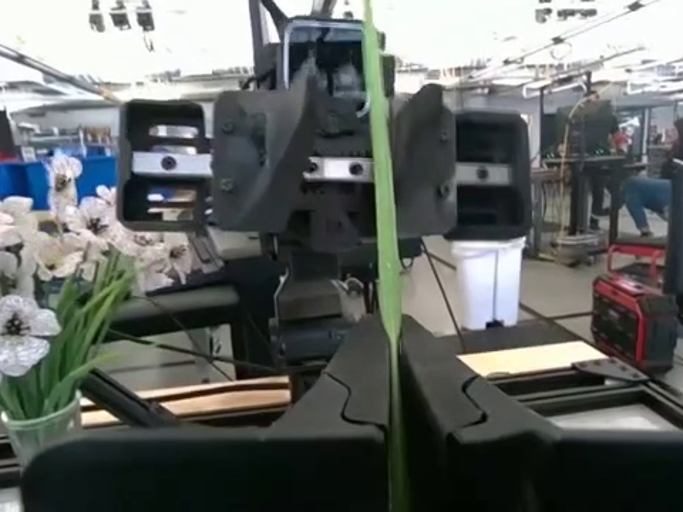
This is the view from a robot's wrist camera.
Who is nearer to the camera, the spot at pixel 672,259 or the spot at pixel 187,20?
spot at pixel 672,259
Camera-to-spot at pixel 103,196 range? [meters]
0.27
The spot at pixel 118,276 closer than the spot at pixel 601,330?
yes
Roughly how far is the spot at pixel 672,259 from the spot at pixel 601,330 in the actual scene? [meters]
0.66
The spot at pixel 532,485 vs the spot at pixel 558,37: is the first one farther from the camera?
no
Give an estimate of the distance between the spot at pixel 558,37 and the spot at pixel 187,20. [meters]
3.42
